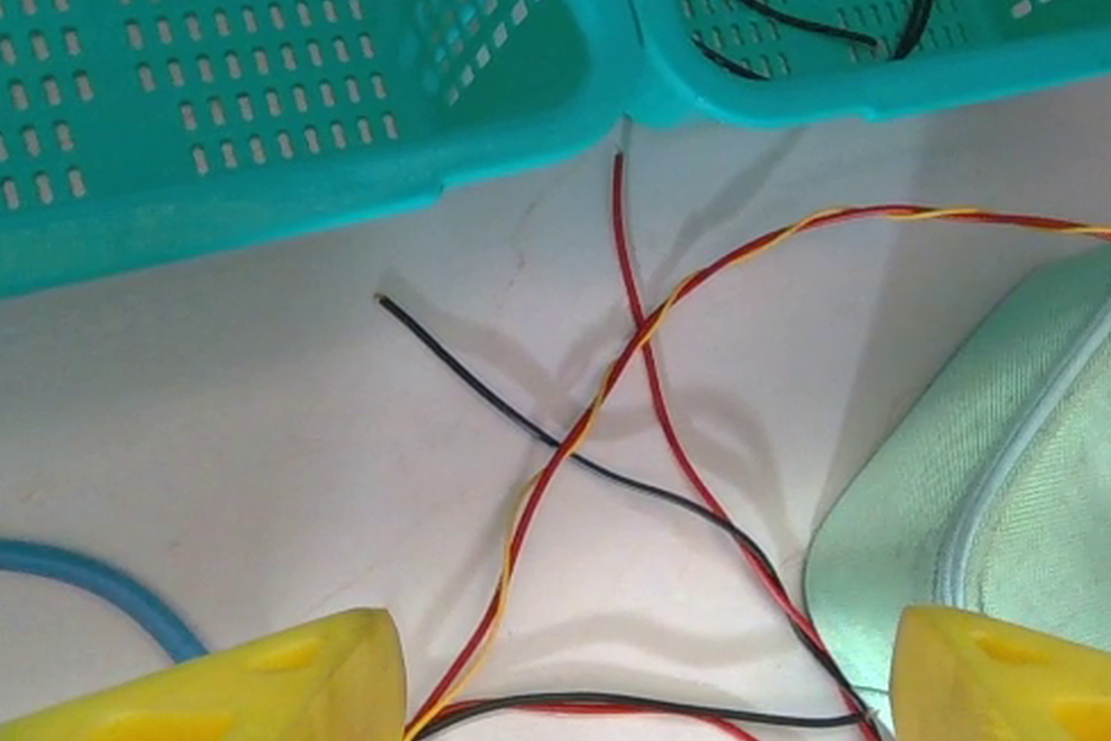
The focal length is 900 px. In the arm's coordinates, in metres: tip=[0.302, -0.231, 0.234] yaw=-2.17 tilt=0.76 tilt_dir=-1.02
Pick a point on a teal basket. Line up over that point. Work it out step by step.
Teal basket: at (478, 5)
Spot straight below the gripper: (408, 572)
Error right in the picture ≈ 0.006 m
Error up in the picture ≈ 0.171 m
Picture right, in the arm's axes = (cos(yaw), sin(yaw)) = (cos(-2.17), sin(-2.17)) = (-0.564, -0.826)
Picture up, in the arm's axes = (-sin(yaw), cos(yaw)) = (0.826, -0.564)
Move = error right * picture right + error up * picture up = 0.006 * (-0.564, -0.826) + 0.171 * (0.826, -0.564) = (0.138, -0.101) m
Target = tip + move = (0.302, -0.231) + (0.138, -0.101) = (0.440, -0.332) m
Distance to move = sqrt(0.138^2 + (-0.101)^2) = 0.171 m
Lined up before the move (within 0.02 m)? 0.171 >= 0.02, so no
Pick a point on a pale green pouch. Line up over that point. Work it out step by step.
Pale green pouch: at (1078, 487)
Spot straight below the gripper: (408, 572)
Error right in the picture ≈ 0.193 m
Error up in the picture ≈ 0.024 m
Picture right, in the arm's axes = (cos(yaw), sin(yaw)) = (cos(-2.17), sin(-2.17)) = (-0.564, -0.826)
Picture up, in the arm's axes = (-sin(yaw), cos(yaw)) = (0.826, -0.564)
Move = error right * picture right + error up * picture up = 0.193 * (-0.564, -0.826) + 0.024 * (0.826, -0.564) = (-0.089, -0.173) m
Target = tip + move = (0.302, -0.231) + (-0.089, -0.173) = (0.213, -0.404) m
Distance to move = sqrt((-0.089)^2 + (-0.173)^2) = 0.195 m
Lined up before the move (within 0.02 m)? 0.195 >= 0.02, so no
